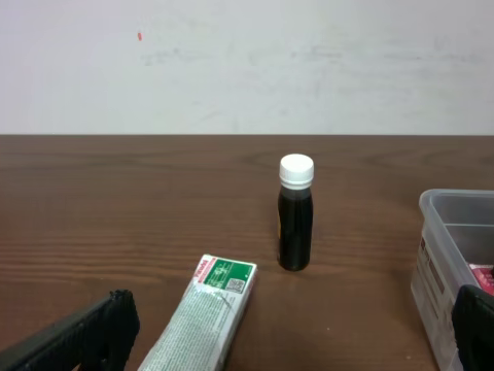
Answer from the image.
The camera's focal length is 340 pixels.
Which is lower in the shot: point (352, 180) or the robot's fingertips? the robot's fingertips
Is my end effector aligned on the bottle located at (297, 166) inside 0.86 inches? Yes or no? no
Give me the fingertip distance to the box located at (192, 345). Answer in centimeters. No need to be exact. about 17 centimeters
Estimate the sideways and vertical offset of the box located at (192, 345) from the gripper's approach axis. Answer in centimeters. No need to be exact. 7 centimeters left; 13 centimeters down
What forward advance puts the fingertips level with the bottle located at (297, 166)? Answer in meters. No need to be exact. about 0.19 meters
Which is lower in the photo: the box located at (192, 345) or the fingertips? the box located at (192, 345)
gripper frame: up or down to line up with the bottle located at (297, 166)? down
